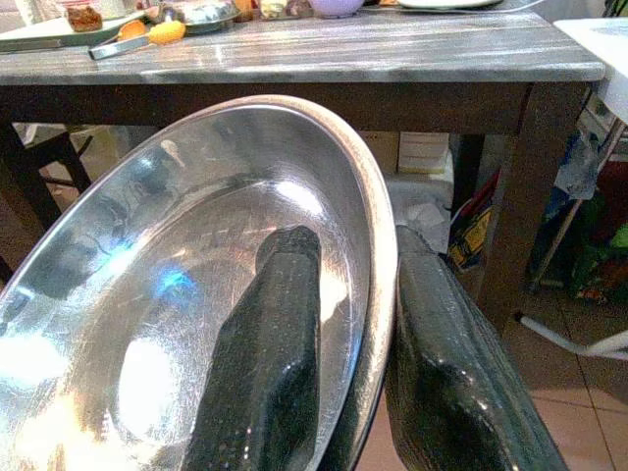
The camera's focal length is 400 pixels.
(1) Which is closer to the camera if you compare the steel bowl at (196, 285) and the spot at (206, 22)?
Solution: Of the steel bowl at (196, 285) and the spot at (206, 22), the shallower in depth is the steel bowl at (196, 285).
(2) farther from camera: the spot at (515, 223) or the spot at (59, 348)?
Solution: Between the spot at (515, 223) and the spot at (59, 348), the greater distance from the camera belongs to the spot at (515, 223).
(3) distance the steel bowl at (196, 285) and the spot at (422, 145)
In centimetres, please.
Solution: Measured point to point, the steel bowl at (196, 285) and the spot at (422, 145) are 94.6 cm apart.
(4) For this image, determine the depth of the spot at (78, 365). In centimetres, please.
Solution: The distance from the camera to the spot at (78, 365) is 16.1 cm.
